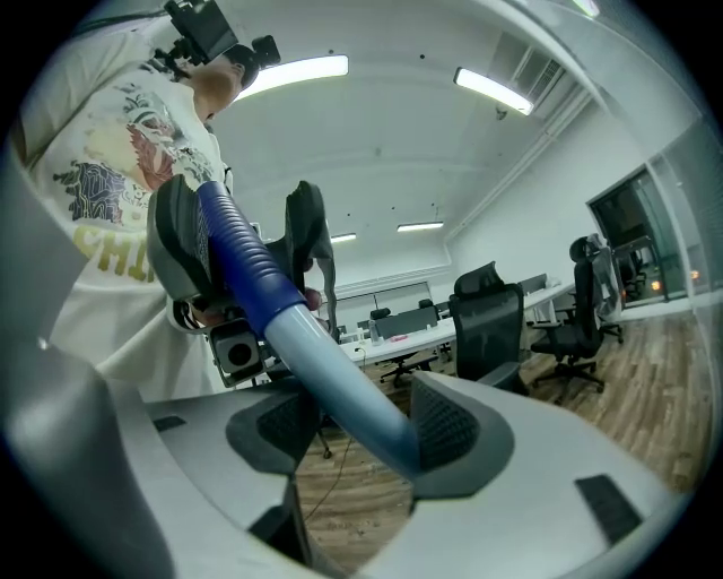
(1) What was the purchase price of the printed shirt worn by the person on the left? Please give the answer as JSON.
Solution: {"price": null, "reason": "The purchase price of the shirt cannot be determined from the photo."}
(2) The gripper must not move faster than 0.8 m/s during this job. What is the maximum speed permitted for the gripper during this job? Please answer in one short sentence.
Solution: The maximum permitted speed for the gripper is 0.8 m/s.
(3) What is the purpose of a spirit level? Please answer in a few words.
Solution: Checking whether a surface is level
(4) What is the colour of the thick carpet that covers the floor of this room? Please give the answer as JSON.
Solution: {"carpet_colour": null, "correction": "The floor is not covered by a thick carpet; it has a brown, wood-look plank surface."}
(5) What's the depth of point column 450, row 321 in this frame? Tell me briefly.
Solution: Roughly 2.13 meters.
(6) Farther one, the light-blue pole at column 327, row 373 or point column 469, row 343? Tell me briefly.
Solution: My answer is point column 469, row 343.
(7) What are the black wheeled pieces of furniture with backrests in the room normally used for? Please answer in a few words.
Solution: Sitting at a desk
